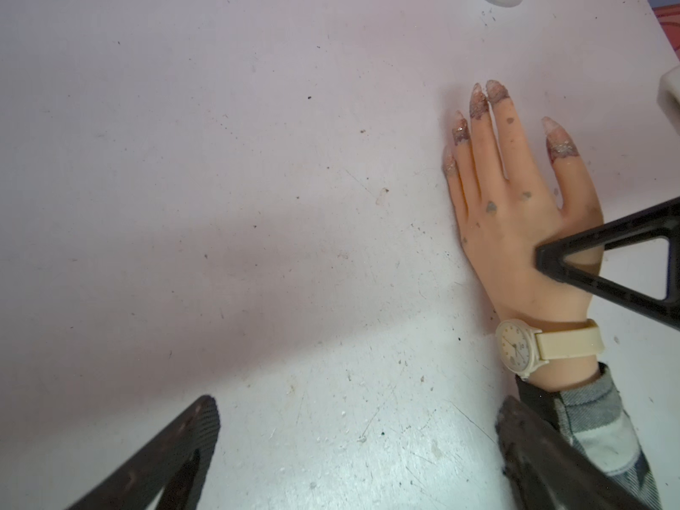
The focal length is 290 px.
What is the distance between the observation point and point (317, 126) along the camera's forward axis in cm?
22.6

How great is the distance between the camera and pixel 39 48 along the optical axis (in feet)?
0.634

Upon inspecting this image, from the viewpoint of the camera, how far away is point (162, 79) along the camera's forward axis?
0.206 meters

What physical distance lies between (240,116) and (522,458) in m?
0.237

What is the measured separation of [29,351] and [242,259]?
11.6 centimetres

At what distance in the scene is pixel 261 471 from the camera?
0.170 metres

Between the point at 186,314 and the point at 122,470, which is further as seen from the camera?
the point at 186,314

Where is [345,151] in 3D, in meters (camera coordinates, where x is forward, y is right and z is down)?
(0.226, 0.005, -0.077)

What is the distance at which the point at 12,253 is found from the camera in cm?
16.7

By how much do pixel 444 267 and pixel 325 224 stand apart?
0.325 ft

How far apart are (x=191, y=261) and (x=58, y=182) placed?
8.8cm

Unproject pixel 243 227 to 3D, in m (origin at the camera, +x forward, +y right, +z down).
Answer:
(0.197, -0.065, -0.018)

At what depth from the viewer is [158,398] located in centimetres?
16.7

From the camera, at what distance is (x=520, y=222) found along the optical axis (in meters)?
0.191

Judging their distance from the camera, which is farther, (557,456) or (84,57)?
(84,57)

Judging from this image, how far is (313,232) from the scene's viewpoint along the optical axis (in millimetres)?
207
